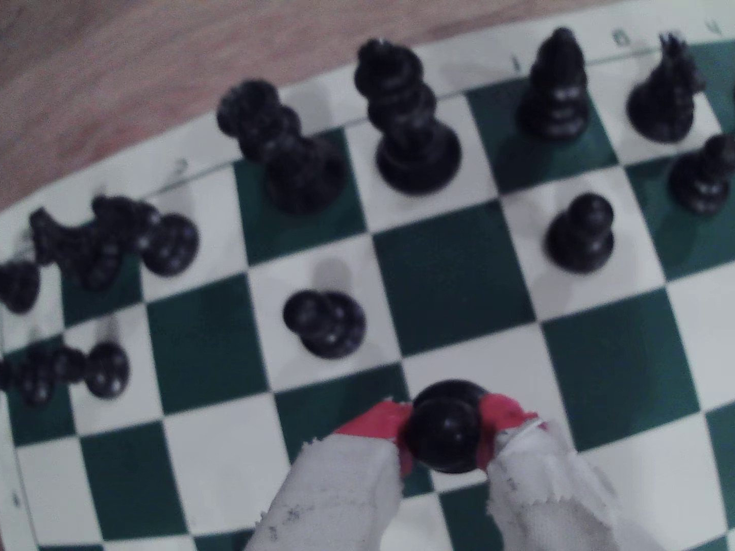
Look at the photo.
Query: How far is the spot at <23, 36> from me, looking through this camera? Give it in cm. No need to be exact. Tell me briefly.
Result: It's 25cm away.
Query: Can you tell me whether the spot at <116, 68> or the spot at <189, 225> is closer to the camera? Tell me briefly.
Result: The spot at <189, 225> is closest.
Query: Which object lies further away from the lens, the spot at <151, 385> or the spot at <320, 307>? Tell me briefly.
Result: I think the spot at <151, 385>.
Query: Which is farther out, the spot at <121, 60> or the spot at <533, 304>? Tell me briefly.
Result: The spot at <121, 60>, I'd say.
